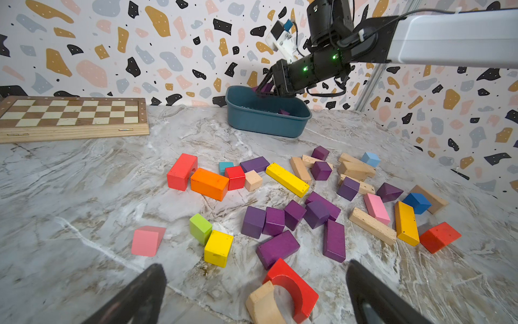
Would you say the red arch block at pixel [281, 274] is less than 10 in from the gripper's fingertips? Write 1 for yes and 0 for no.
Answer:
1
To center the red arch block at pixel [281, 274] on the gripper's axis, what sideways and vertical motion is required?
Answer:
1.2 in right; 4.4 in down
